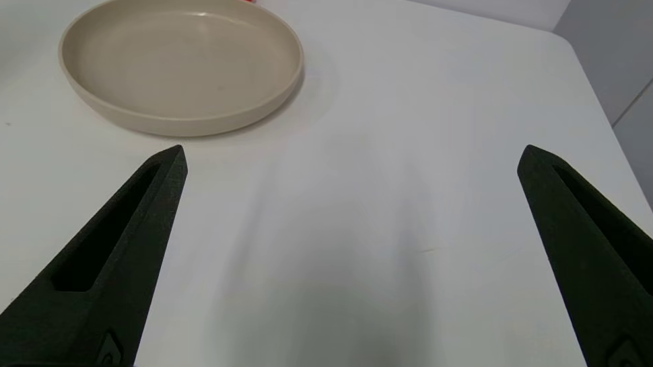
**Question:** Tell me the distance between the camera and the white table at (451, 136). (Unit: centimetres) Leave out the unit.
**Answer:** 40.9

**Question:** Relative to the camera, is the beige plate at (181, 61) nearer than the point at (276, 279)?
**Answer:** No

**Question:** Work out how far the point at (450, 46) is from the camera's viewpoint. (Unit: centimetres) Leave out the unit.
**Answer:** 53.3

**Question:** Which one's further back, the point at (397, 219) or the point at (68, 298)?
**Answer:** point at (397, 219)

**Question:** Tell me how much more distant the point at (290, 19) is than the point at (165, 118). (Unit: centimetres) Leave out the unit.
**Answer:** 19.6

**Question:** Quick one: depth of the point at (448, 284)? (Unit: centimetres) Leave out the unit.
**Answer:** 29.3

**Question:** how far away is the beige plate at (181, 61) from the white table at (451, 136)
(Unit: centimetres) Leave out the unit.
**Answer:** 26.6

